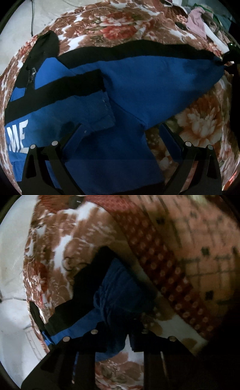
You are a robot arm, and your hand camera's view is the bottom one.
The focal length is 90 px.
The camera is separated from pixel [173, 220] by 0.08 meters.
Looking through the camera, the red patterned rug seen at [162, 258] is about 0.10 meters away.
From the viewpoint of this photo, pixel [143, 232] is 0.11 meters away.
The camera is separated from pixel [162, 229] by 0.09 meters.
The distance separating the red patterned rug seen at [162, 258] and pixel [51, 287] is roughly 0.34 meters.
